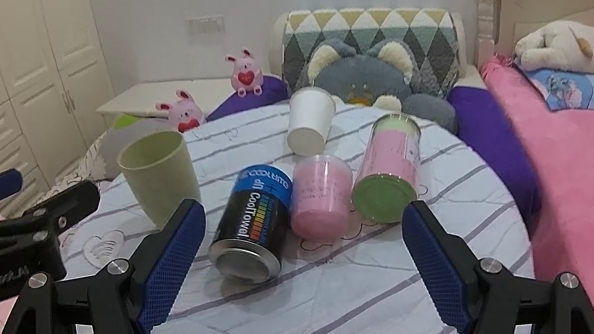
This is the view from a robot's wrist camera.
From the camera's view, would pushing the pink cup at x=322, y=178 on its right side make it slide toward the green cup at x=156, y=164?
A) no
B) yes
B
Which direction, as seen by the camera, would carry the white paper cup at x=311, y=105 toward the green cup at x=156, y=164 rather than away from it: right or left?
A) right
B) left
B
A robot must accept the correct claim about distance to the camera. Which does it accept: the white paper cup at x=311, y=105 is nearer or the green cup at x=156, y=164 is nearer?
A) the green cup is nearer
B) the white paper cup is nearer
A
